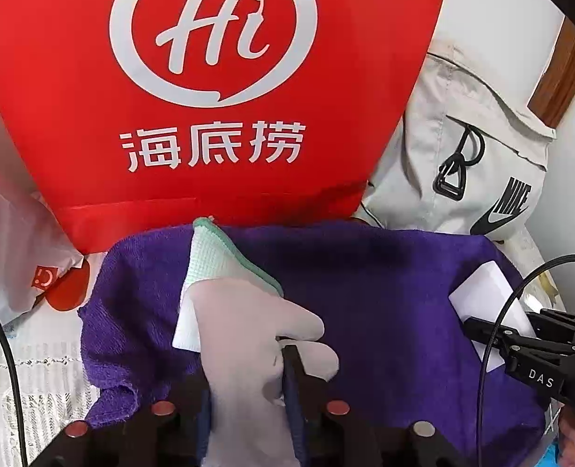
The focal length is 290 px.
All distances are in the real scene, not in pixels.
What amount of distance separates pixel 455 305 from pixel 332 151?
0.17 metres

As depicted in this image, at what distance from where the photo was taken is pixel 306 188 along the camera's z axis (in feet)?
0.61

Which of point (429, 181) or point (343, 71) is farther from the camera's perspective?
point (429, 181)

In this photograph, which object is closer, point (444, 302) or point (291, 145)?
point (291, 145)

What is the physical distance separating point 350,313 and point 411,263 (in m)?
0.08

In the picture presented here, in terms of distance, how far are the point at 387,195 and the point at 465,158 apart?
80 millimetres

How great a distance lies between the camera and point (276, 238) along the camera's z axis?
0.610 ft

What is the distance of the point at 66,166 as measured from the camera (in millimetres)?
122

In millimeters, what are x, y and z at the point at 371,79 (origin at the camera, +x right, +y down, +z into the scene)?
(46, -83, 134)

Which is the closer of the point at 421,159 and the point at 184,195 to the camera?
the point at 184,195

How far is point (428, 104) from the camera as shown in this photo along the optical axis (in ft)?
0.62

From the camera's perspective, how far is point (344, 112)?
0.15 metres

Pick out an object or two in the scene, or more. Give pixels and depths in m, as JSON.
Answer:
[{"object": "white sponge", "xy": [186, 330], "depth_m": 0.112}, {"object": "red paper bag", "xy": [184, 73], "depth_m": 0.107}, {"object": "block", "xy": [483, 288], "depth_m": 0.194}, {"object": "green-edged white cloth", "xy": [217, 260], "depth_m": 0.143}, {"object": "grey Nike backpack", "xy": [465, 166], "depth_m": 0.205}, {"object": "pale grey glove", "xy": [245, 321], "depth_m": 0.116}]

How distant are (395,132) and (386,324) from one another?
0.492ft

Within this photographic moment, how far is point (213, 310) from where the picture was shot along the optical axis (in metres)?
0.12

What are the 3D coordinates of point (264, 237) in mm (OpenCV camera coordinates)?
(-15, 3, 184)

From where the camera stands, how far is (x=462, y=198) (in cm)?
21.7

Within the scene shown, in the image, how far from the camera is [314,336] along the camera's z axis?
14.1 cm
